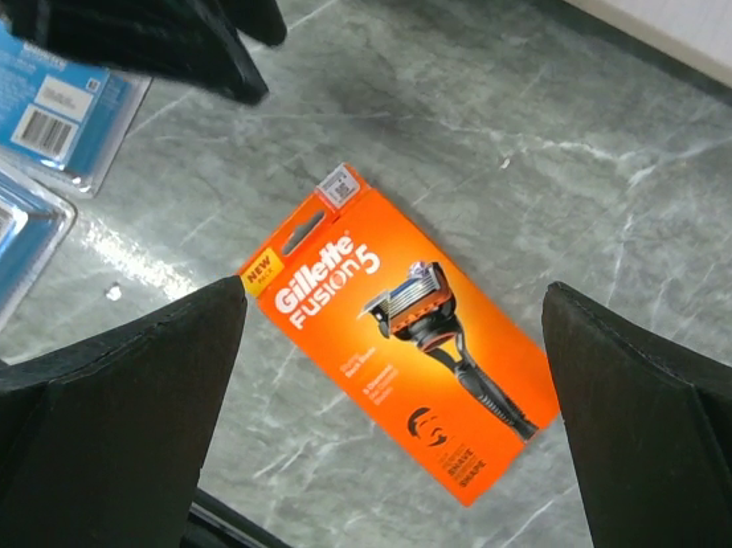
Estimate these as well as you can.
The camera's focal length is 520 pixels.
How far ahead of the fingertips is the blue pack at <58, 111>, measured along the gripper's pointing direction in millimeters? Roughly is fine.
170
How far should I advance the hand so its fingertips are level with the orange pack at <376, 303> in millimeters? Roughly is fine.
84
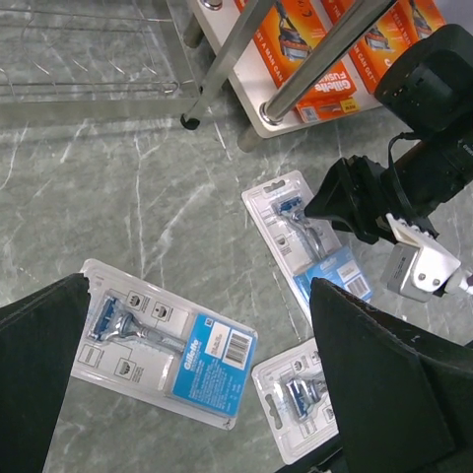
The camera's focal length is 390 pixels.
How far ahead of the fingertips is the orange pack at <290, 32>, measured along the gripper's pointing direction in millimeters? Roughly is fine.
405
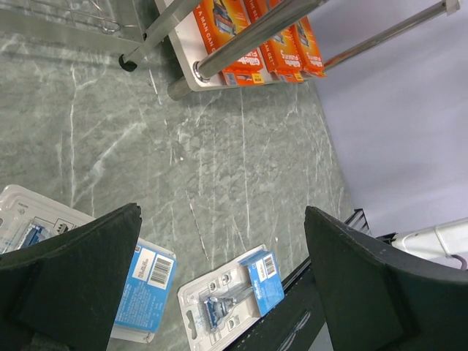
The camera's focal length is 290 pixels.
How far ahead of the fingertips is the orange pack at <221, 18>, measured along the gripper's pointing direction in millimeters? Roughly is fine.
358
